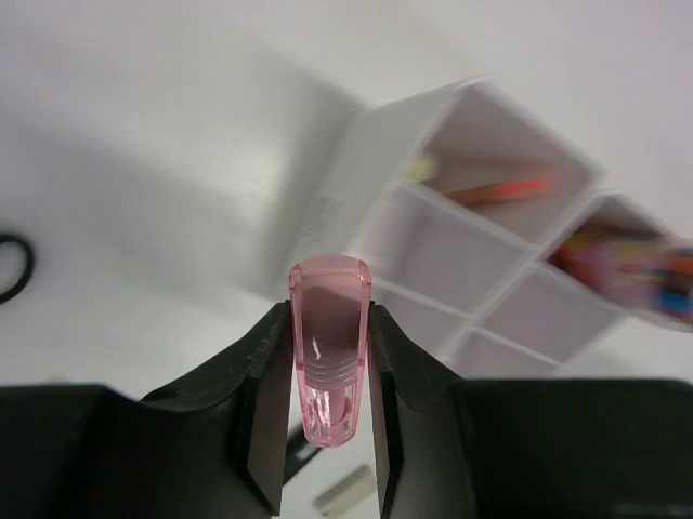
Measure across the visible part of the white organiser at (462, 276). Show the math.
True size ≈ 21.8 cm
Edge pixels: (342, 141), (613, 323)
Size in pixels = √((613 − 342)² + (323 − 141)²) = 326 px
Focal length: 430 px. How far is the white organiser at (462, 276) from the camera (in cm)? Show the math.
Distance from the camera = focal length × true size ÷ size in pixels = 430 × 21.8 ÷ 326 = 28.8 cm
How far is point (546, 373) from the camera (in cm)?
30.6
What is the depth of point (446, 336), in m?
0.27
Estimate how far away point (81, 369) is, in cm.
26.8
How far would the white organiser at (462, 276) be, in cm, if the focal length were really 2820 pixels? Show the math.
Distance from the camera = focal length × true size ÷ size in pixels = 2820 × 21.8 ÷ 326 = 188.6 cm
